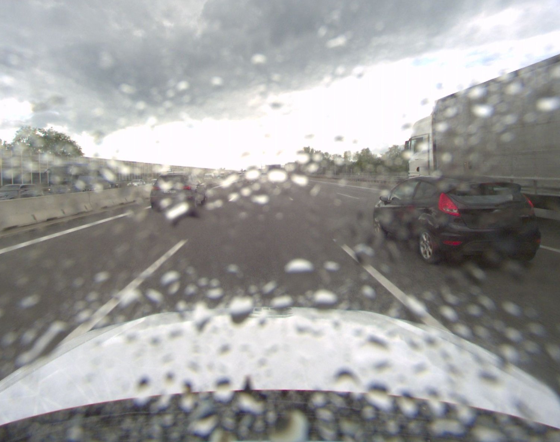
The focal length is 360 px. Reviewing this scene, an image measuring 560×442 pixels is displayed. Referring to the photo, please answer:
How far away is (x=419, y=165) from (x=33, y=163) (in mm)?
55054

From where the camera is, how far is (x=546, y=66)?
26.9 ft

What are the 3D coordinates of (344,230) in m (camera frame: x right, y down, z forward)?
(1.61, 0.21, 9.45)

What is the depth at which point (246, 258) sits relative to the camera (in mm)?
6603

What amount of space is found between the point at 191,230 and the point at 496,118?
8.90 meters

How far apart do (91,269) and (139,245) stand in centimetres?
199

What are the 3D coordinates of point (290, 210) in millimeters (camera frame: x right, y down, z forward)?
(344, -428, 14408)

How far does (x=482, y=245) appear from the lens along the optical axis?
470cm

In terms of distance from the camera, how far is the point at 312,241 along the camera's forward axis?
26.3ft

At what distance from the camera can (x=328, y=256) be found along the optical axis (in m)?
6.59

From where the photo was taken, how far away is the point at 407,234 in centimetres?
714

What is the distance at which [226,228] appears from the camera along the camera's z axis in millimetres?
10007

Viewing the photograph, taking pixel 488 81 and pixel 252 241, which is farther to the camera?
pixel 488 81

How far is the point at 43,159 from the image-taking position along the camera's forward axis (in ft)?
172

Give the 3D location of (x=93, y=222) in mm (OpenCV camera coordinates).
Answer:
(-6156, 44, 11567)

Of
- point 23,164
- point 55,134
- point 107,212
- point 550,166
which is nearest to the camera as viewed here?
point 550,166

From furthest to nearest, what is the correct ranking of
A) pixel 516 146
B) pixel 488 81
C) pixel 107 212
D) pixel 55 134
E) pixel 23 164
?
pixel 55 134, pixel 23 164, pixel 107 212, pixel 488 81, pixel 516 146

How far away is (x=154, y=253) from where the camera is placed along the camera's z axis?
7.04 m

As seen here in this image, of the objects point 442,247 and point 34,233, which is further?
point 34,233

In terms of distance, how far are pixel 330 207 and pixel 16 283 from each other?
12003 millimetres

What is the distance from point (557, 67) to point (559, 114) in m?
1.00

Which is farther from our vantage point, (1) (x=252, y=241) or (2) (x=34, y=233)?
(2) (x=34, y=233)

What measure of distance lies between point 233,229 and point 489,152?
7.51m
